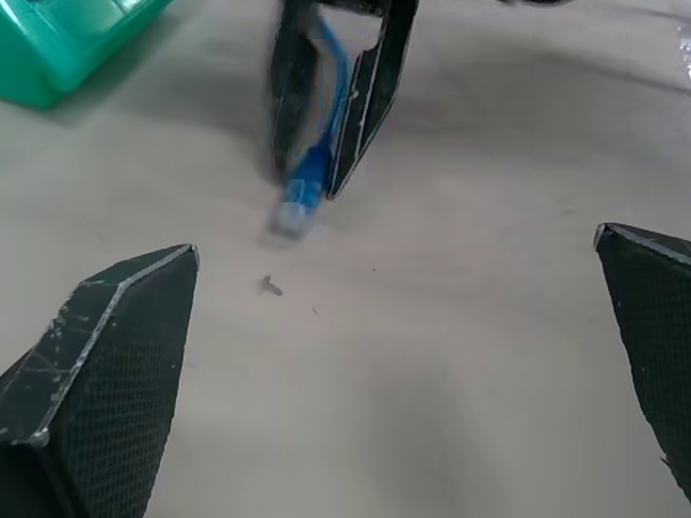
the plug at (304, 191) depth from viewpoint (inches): 7.5
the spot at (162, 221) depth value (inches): 7.1
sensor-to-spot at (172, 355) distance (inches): 3.5
